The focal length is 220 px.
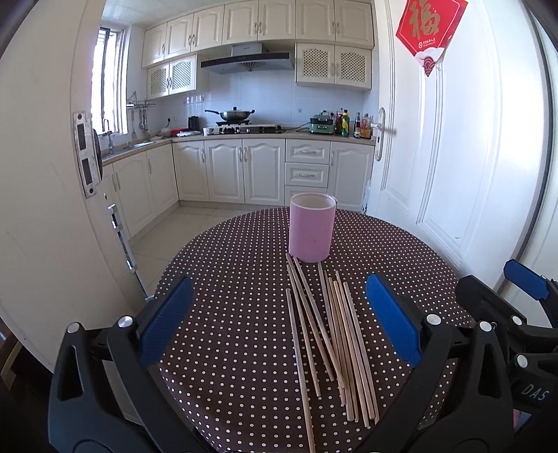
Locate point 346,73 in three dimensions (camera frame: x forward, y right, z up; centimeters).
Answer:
(161.6, 61.2, 131.5)

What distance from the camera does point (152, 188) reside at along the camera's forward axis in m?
1.683

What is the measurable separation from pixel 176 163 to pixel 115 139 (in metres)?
0.750

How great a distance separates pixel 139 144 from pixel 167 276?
2.038m

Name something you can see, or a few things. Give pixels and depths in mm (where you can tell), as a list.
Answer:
- pink cylindrical cup (313,227): 340 mm
- brown white-dotted cloth (230,278): 329 mm
- wok (233,115): 1910 mm
- white door (453,156): 399 mm
- red hanging (430,25)

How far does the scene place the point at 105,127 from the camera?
140.6 cm

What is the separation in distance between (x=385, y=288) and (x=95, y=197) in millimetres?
387

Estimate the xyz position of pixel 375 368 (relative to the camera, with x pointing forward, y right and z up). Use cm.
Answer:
(18.2, 11.0, -17.6)

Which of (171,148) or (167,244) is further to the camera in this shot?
(171,148)

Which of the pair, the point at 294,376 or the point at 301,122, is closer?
the point at 294,376

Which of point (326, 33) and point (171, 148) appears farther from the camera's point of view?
point (171, 148)

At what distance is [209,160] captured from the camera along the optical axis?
75.86 inches

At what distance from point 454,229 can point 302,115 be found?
2.014m

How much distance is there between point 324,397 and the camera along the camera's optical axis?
158mm

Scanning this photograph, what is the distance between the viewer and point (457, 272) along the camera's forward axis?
367mm

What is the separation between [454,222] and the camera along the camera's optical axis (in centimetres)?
40.5

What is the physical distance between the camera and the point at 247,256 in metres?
0.384

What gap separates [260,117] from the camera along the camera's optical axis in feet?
7.052
